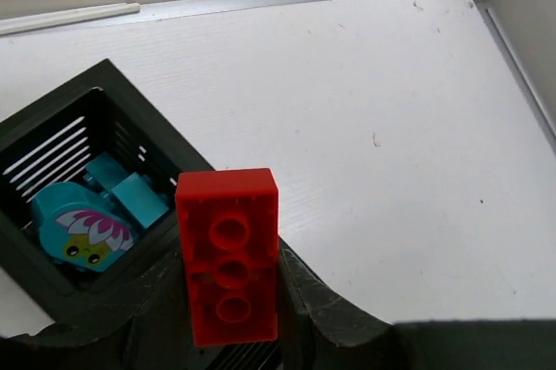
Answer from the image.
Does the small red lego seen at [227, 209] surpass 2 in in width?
No
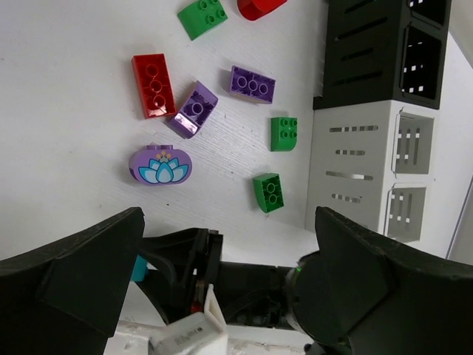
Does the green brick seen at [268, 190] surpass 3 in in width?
No
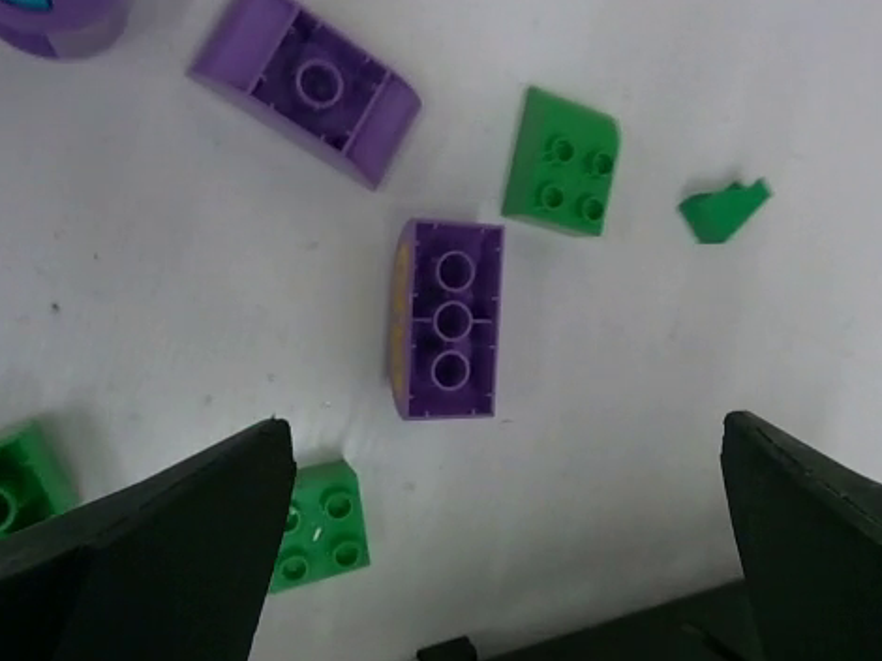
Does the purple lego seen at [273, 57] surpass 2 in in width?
No
